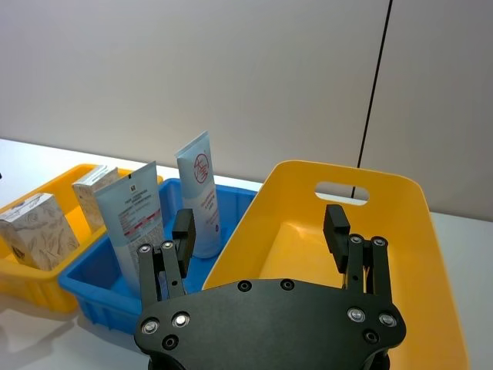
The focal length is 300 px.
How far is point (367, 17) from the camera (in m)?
0.41
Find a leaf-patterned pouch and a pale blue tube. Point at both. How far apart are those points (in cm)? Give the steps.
Leaf-patterned pouch: at (38, 232), depth ≈ 35.9 cm
Pale blue tube: at (135, 223), depth ≈ 30.5 cm
Gap across the image ≈ 13.7 cm
Depth gap = 35.9 − 30.5 = 5.4 cm
Total distance = √(gap across the image² + depth gap²) = √(13.7² + 5.4²) = 14.7 cm
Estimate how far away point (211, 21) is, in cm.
48.4
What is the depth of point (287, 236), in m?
0.48
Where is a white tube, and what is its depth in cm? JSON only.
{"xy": [199, 193], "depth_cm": 38.0}
